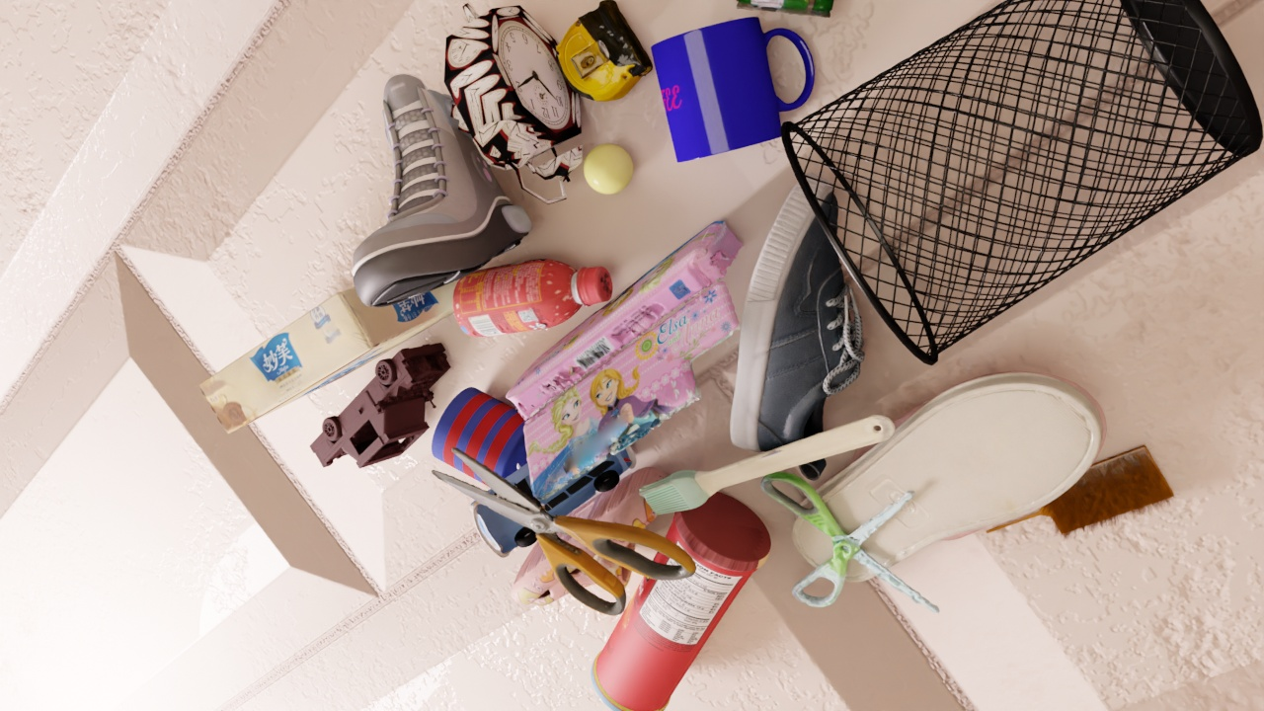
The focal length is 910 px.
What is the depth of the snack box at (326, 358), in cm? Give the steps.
Edges: (213, 412), (452, 285)
Actual size across the view ≈ 24.6 cm
Size in pixels = √((452 - 213)² + (412 - 285)²) = 271 px
Depth = focal length · actual size / size in pixels = 910 · 24.6 / 271 = 82.6 cm
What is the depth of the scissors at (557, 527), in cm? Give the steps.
Edges: (435, 472), (687, 577)
Actual size across the view ≈ 21.9 cm
Size in pixels = √((687 - 435)² + (577 - 472)²) = 273 px
Depth = focal length · actual size / size in pixels = 910 · 21.9 / 273 = 73.0 cm
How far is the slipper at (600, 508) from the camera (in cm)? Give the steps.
Edges: (515, 578), (668, 473)
Actual size across the view ≈ 16.8 cm
Size in pixels = √((668 - 515)² + (578 - 473)²) = 186 px
Depth = focal length · actual size / size in pixels = 910 · 16.8 / 186 = 82.2 cm
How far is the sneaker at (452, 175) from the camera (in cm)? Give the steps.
Edges: (403, 74), (403, 300)
Actual size across the view ≈ 16.9 cm
Size in pixels = 300 - 74 = 226 px
Depth = focal length · actual size / size in pixels = 910 · 16.9 / 226 = 68.0 cm
